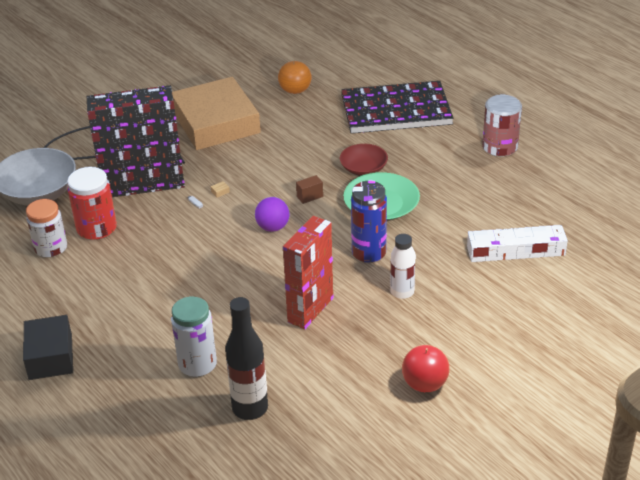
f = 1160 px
How far into the scene is the can at 501,125, counting from the camera, in feet?

7.7 feet

In this picture, how far from the camera is the spot at 260,316, in feet?

6.8 feet

i need the depth for the spot at 201,221
[feet]

7.5 feet

depth of the ball at 272,214
[feet]

7.2 feet

Under 4 feet from the camera, the box at 215,113?

no

What's the camera's distance to the bowl at 35,175, in feet?

7.8 feet

If you measured straight from the can at 501,125 to the bowl at 35,175 with a ruler, what would you get, in feet?

3.1 feet

